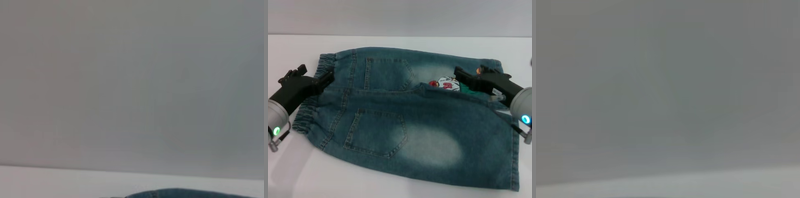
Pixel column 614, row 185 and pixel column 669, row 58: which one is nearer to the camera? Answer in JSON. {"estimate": "pixel column 669, row 58"}
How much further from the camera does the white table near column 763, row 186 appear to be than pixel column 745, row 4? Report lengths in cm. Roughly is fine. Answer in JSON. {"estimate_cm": 8}
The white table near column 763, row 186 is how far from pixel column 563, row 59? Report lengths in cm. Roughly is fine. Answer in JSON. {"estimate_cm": 28}
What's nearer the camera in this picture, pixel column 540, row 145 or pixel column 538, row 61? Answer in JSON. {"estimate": "pixel column 538, row 61"}
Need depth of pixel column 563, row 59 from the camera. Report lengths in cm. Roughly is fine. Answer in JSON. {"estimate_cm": 44}
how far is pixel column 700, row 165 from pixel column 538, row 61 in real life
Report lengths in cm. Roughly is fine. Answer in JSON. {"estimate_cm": 25}
